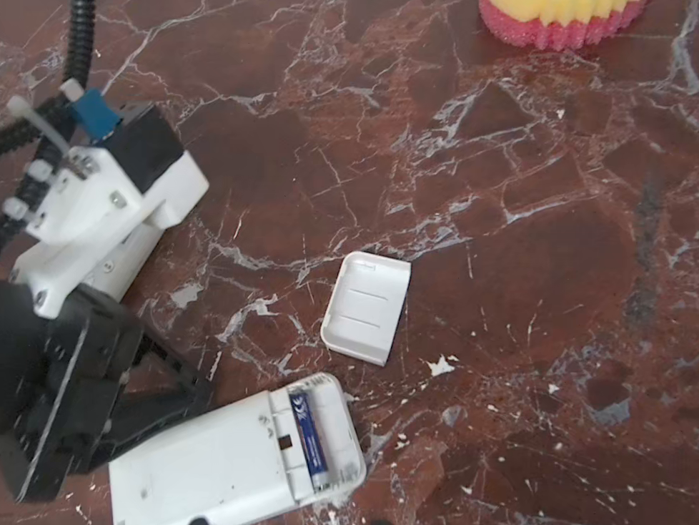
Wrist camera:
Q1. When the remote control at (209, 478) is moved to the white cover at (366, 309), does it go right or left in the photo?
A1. right

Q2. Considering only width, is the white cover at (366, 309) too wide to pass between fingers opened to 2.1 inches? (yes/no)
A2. no

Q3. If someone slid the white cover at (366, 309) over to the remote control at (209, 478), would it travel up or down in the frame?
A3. down

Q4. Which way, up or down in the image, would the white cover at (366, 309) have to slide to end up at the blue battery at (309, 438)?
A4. down

